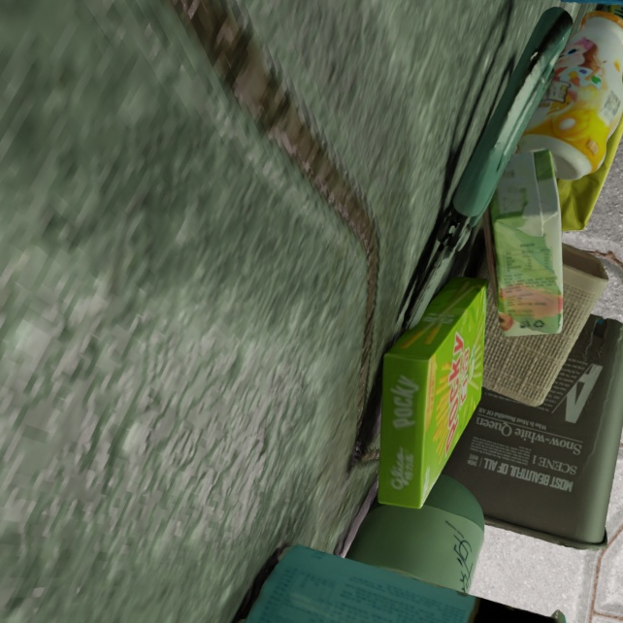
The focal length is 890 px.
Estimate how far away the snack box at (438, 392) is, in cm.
51.3
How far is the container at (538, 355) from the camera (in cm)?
67.5
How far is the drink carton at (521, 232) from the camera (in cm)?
55.5
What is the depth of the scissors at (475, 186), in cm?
46.2
